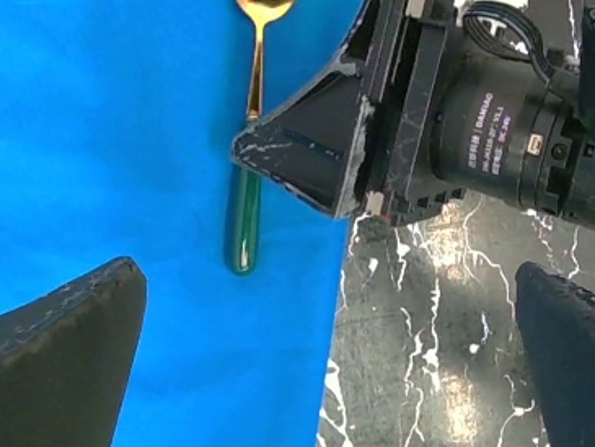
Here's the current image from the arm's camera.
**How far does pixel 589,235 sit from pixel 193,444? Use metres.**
Approximately 0.290 meters

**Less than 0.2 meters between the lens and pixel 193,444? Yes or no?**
No

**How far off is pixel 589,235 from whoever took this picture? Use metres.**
Approximately 0.426 meters

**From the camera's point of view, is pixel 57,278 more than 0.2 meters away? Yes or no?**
Yes

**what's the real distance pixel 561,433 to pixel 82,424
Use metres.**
Approximately 0.088 meters

